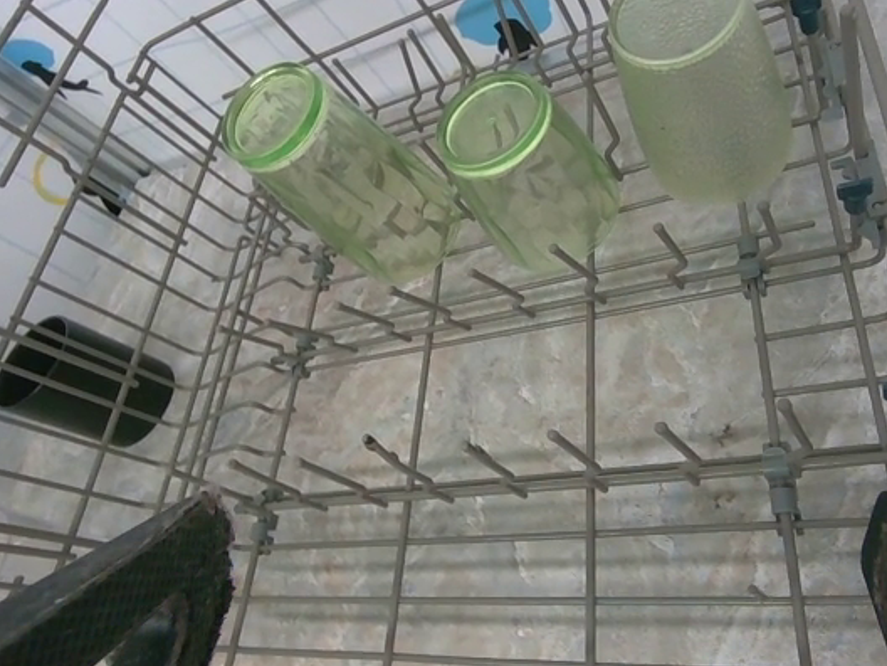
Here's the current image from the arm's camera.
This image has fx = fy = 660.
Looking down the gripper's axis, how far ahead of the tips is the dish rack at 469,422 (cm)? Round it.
About 26 centimeters, forward only.

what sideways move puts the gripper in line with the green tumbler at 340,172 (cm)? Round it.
I'd say 11 centimeters left.

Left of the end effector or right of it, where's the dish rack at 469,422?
Pretty sure it's left.

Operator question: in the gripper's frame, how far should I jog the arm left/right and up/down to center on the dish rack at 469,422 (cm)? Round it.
Move the gripper 4 centimeters left and 18 centimeters down.

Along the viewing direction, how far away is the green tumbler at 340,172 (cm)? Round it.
35 centimeters from the camera.

